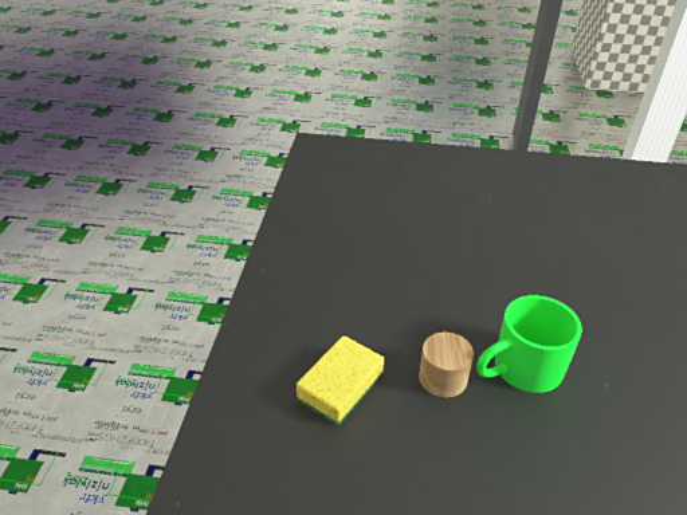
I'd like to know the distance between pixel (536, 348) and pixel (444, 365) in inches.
4 inches.
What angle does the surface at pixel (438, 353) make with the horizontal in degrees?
0 degrees.
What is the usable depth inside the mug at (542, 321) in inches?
3 inches.
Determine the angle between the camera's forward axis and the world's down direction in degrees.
50 degrees.
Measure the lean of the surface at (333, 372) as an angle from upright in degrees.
90 degrees.
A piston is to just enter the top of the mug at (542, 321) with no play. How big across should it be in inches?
3 inches.
